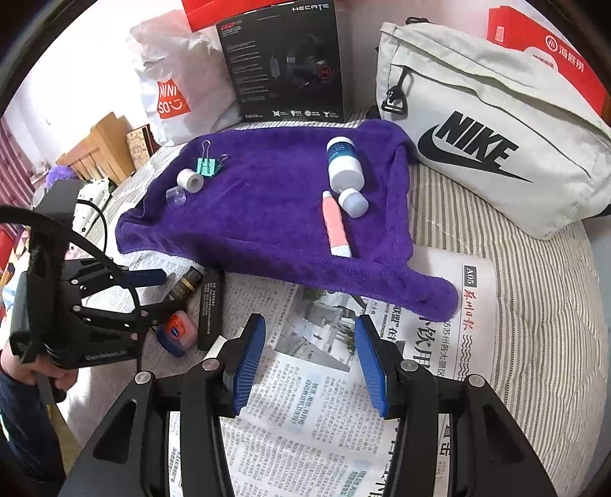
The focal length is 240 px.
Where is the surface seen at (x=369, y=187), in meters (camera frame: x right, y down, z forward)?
(0.066, -0.082, 0.251)

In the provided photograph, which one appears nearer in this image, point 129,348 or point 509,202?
point 129,348

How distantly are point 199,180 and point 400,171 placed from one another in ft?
0.84

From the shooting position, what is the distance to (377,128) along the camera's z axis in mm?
264

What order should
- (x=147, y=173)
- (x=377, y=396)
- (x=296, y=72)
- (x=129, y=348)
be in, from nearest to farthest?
(x=377, y=396)
(x=129, y=348)
(x=296, y=72)
(x=147, y=173)

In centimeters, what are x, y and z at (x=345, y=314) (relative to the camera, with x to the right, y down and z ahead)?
(2.7, 4.3, 18.2)

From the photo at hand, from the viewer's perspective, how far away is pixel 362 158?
0.901 feet

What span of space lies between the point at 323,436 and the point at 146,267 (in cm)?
26.7

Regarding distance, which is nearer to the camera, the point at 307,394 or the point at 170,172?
the point at 307,394

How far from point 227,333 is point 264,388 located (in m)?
0.06

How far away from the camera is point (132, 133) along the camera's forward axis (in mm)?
596

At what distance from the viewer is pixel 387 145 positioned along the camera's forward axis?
254 millimetres

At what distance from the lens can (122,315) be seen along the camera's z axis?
0.441 feet

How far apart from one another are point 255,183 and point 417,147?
0.693 ft

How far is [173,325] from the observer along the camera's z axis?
6.71 inches

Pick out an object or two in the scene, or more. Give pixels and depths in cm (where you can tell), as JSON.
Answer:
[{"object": "purple towel", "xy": [267, 214], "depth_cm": 24.6}, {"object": "red box", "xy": [552, 61]}]

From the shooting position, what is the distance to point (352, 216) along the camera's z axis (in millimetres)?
223

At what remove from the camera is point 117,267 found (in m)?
0.17
